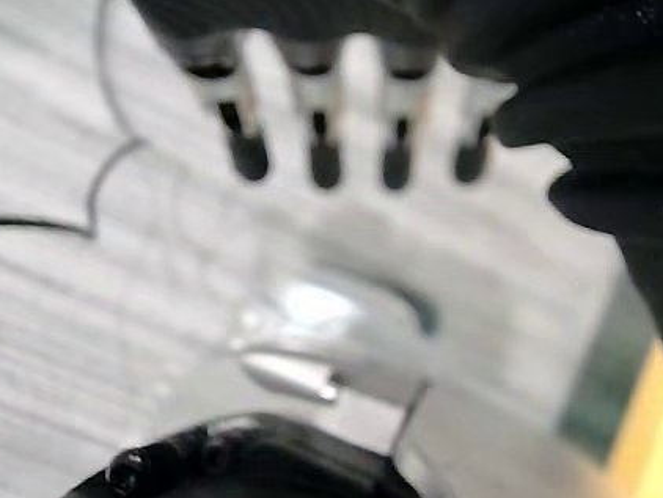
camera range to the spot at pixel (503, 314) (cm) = 56.2
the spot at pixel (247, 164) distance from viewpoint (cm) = 16.9
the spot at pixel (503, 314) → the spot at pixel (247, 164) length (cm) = 47.1
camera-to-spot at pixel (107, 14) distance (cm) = 52.6
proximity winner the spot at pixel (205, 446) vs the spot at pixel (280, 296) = spot at pixel (205, 446)
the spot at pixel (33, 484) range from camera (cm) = 46.6
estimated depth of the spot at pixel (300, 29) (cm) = 9.2
